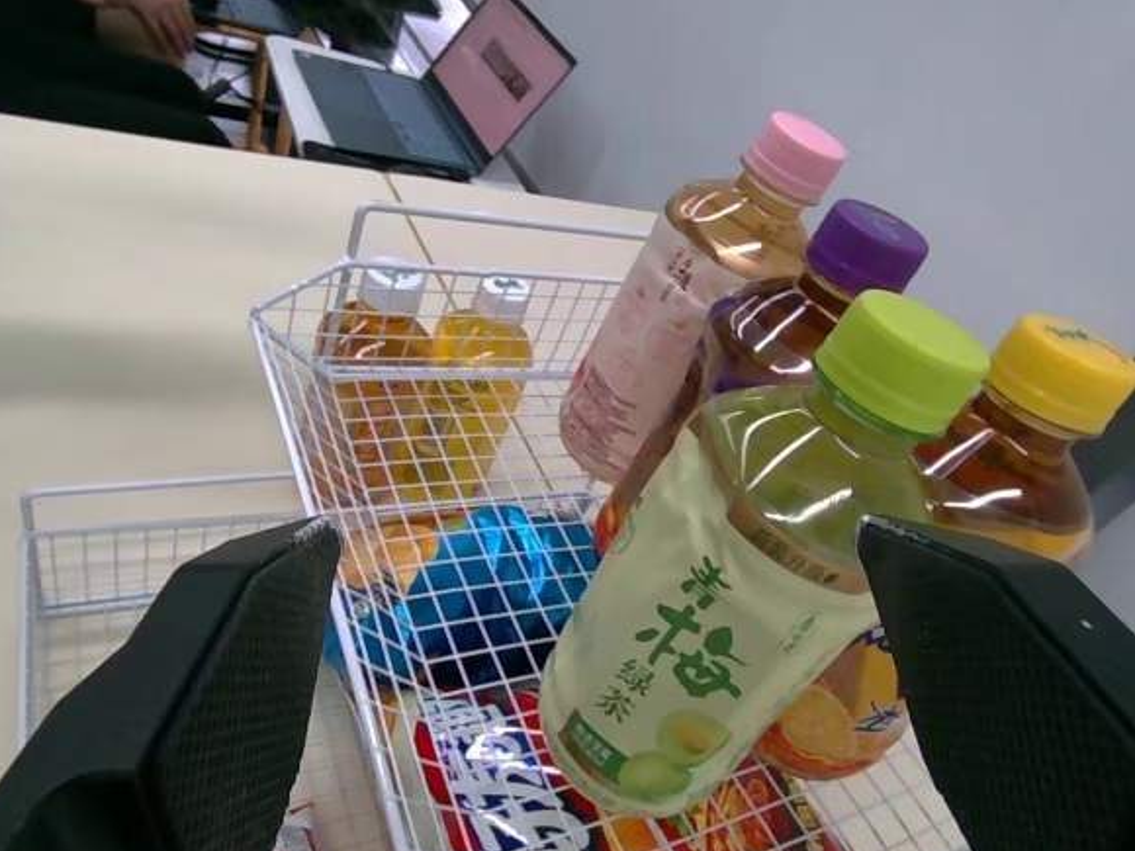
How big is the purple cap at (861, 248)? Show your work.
Actual size ≈ 3.1 cm
Endpoints: (820, 224), (911, 278)
Apparent size = √((911 - 820)² + (278 - 224)²) = 106 px
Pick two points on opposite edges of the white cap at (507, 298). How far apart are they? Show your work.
Actual size ≈ 2.7 cm
Endpoints: (477, 291), (527, 303)
Apparent size = √((527 - 477)² + (303 - 291)²) = 51 px
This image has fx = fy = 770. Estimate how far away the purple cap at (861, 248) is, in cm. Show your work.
Distance = focal length × actual size / apparent size = 770 × 3.1 / 106 = 22.5 cm
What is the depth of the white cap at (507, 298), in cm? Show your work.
Distance = focal length × actual size / apparent size = 770 × 2.7 / 51 = 40.8 cm
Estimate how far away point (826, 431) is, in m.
0.171
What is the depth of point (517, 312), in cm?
41.0
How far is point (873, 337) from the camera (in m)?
0.158
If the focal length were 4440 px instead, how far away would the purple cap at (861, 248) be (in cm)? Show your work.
Distance = focal length × actual size / apparent size = 4440 × 3.1 / 106 = 129.8 cm
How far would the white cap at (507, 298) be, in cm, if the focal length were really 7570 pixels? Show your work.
Distance = focal length × actual size / apparent size = 7570 × 2.7 / 51 = 400.8 cm
